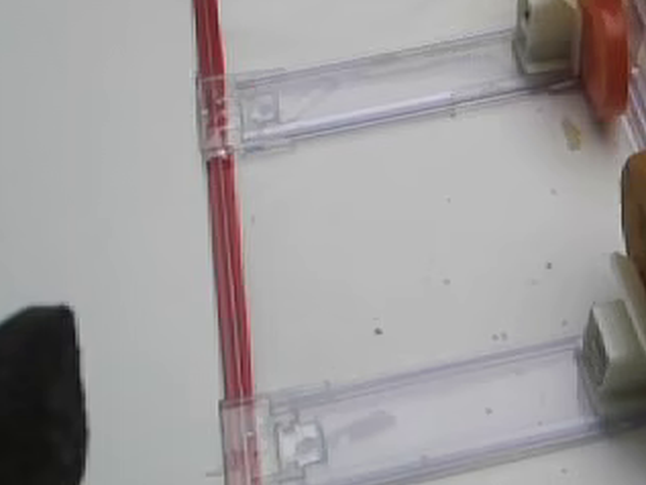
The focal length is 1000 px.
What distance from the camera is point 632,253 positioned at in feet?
0.999

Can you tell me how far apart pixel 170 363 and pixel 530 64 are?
178 millimetres

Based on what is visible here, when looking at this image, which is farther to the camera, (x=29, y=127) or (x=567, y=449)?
(x=29, y=127)

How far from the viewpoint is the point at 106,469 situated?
0.348 meters

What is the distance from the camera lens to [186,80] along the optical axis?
1.384 feet

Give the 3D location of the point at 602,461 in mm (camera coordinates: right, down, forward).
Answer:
(89, 70, 322)

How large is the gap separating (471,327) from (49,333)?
0.813 feet

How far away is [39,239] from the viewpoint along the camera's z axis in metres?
0.395

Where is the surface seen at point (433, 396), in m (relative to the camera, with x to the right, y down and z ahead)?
(0.037, 0.052, 0.341)

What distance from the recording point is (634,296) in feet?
0.953

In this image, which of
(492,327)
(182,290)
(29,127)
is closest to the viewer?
(492,327)

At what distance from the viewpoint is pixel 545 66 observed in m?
0.389

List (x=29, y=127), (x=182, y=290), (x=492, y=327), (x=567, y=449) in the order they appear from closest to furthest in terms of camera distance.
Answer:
(x=567, y=449)
(x=492, y=327)
(x=182, y=290)
(x=29, y=127)

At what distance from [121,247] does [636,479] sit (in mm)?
202

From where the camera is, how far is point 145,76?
0.426 meters

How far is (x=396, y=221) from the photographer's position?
37.5cm

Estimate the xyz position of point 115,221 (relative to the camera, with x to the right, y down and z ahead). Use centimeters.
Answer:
(-7.9, -0.9, 39.4)

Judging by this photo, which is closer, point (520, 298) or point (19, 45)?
point (520, 298)

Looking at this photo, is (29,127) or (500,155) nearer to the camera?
(500,155)

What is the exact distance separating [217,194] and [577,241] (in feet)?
0.457

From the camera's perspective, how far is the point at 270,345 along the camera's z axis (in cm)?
36.0

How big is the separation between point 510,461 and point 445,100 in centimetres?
14.6

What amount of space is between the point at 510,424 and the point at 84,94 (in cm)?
22.3
